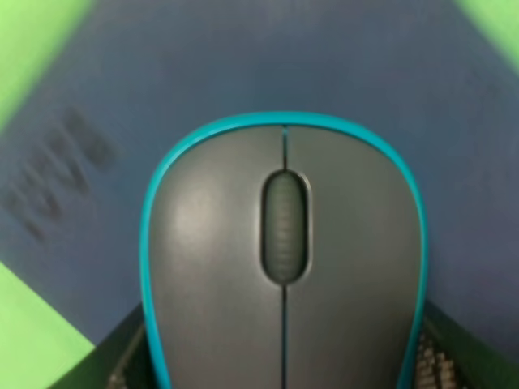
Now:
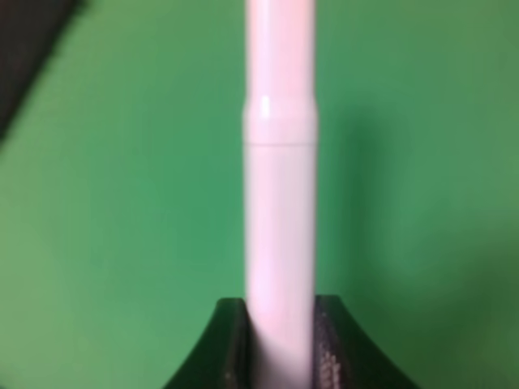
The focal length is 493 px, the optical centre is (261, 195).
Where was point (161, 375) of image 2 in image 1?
out of view
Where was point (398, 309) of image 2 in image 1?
out of view
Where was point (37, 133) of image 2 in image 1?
out of view
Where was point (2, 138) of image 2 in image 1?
out of view
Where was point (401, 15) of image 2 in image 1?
out of view
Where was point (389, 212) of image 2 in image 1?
out of view
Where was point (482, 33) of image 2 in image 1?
out of view
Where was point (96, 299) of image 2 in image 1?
out of view
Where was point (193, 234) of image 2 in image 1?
out of view
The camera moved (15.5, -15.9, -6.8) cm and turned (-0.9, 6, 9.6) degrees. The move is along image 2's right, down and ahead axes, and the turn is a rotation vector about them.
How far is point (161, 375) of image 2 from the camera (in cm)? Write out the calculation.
Match in image 1: out of view, so can't triangulate
Estimated depth ≈ 24.2 cm
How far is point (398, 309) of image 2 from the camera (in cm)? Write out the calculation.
Match in image 1: out of view, so can't triangulate
Estimated depth ≈ 24.2 cm
